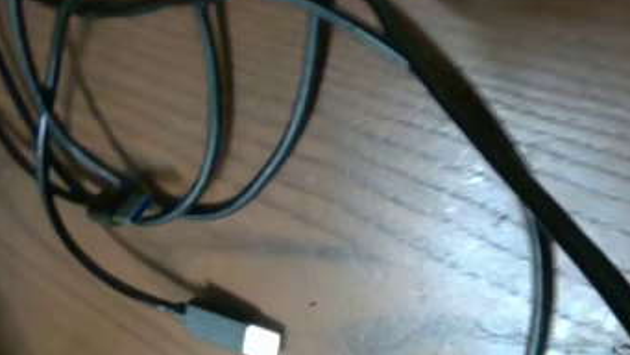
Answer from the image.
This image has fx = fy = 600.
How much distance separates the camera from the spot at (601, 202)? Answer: Estimated at 145mm.
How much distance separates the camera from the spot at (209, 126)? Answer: Estimated at 201mm.
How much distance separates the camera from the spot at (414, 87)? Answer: Estimated at 163mm.
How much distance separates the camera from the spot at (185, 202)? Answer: Estimated at 217mm.
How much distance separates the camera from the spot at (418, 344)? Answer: Estimated at 189mm.
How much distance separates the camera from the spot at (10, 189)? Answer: Estimated at 291mm.
